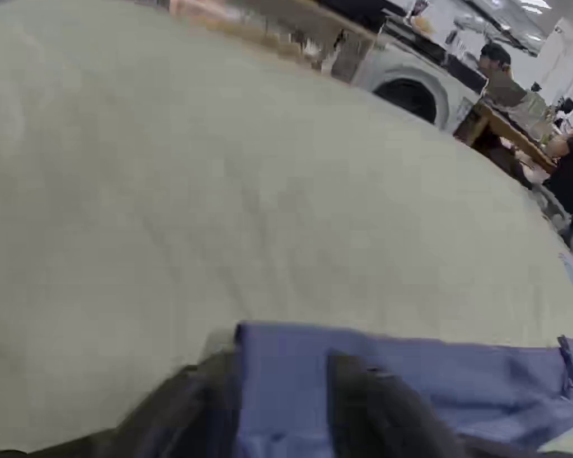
Input: is the camera less than 300 cm away from the surface at (480, 100)
(Y/N)
Output: Y
Input: how far away is the surface at (312, 235) from the camera in this shot
Reply in plain English.
Output: Roughly 31.1 cm from the viewpoint.
Input: For the surface at (66, 383) and the surface at (13, 240), whose distance to the camera is larger? Reply in plain English.
Output: the surface at (13, 240)
